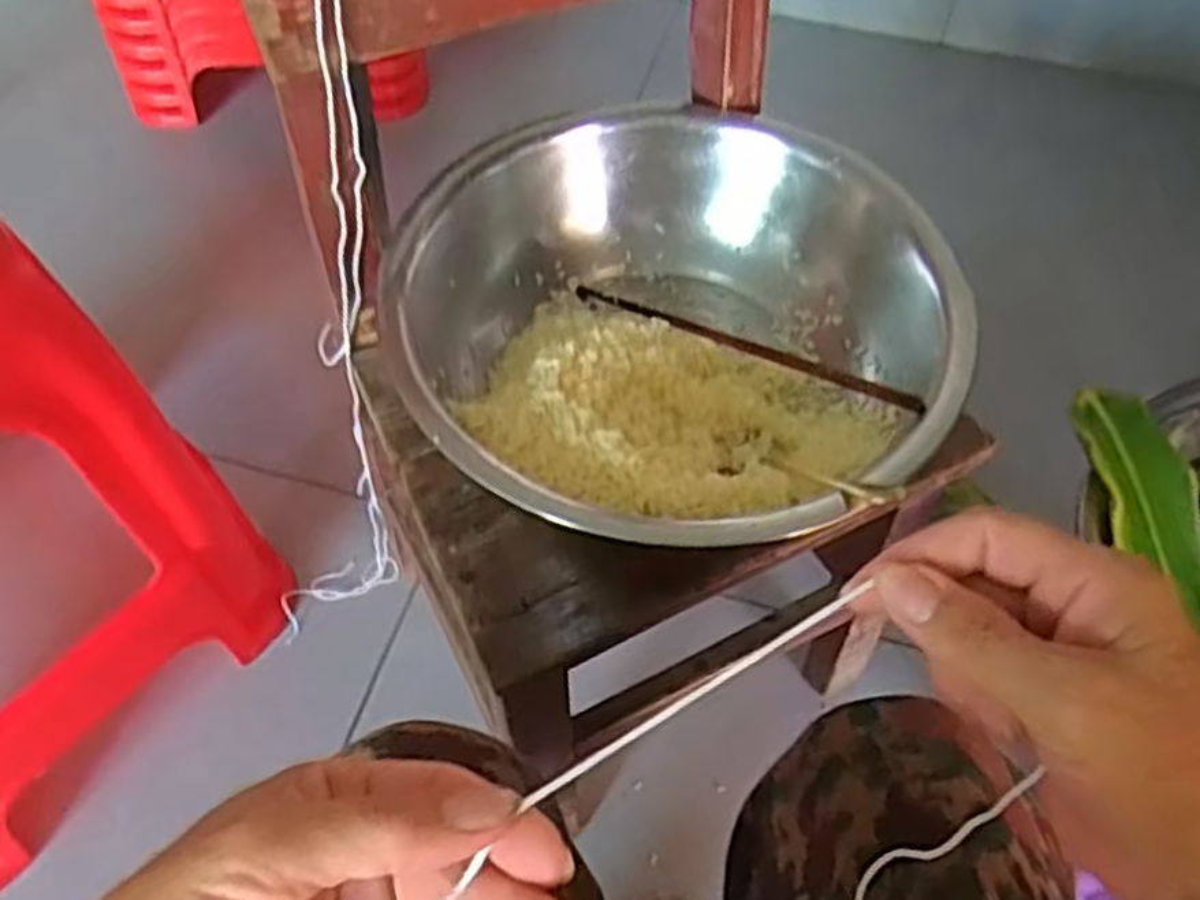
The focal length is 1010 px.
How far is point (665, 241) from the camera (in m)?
0.52
